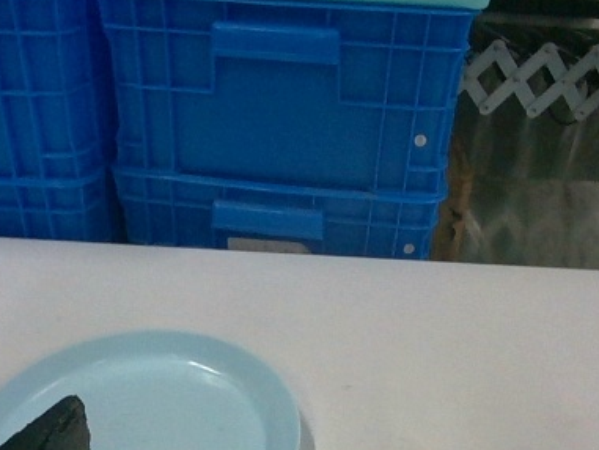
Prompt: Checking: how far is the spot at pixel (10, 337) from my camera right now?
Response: 44 centimetres

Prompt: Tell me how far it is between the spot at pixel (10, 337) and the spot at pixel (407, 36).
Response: 38 centimetres

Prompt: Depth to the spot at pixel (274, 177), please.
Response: 58 centimetres

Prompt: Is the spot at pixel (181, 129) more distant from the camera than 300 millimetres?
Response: yes

